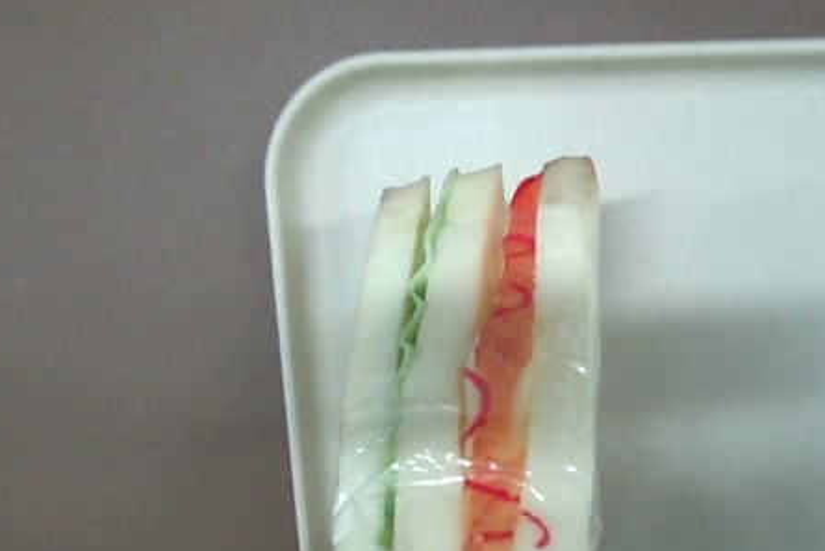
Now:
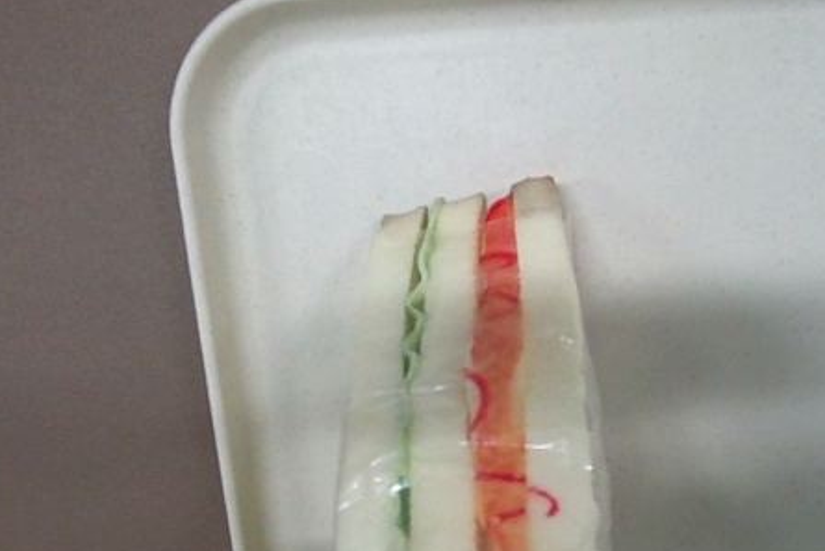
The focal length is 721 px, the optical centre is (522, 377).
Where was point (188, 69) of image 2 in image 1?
[284, 120]
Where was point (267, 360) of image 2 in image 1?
[337, 379]
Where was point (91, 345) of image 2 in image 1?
[177, 360]
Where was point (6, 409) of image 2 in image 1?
[96, 414]
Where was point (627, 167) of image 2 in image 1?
[666, 219]
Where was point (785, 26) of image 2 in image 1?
[810, 101]
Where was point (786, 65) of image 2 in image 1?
[810, 135]
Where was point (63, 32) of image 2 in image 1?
[170, 83]
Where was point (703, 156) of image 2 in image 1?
[734, 212]
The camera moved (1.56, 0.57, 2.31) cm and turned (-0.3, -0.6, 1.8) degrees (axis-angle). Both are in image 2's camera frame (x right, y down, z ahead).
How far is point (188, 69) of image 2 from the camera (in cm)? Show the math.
Same point in image 1: (284, 120)
Lens distortion: small
Without the rotation = (284, 120) rotated by (0.3, 0.6, -1.8) degrees = (284, 124)
Shift in x = 284 - 188 = 96 px
Pixels from centre = 284 - 522 = -238 px
Depth = (focal length · move right - pixels from centre · move ahead) / shift = (721 · 1.56 - (-238) · 2.31) / 96 = (1124.76 - (-549.78)) / 96 = 1674.54 / 96 = 17.4 cm
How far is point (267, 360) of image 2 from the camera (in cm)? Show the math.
Same point in image 1: (337, 379)
Lens distortion: small
Without the rotation = (337, 379) rotated by (0.3, 0.6, -1.8) degrees = (345, 381)
Shift in x = 345 - 267 = 78 px
Pixels from centre = 345 - 522 = -177 px
Depth = (focal length · move right - pixels from centre · move ahead) / shift = (721 · 1.56 - (-177) · 2.31) / 78 = (1124.76 - (-408.87)) / 78 = 1533.63 / 78 = 19.7 cm
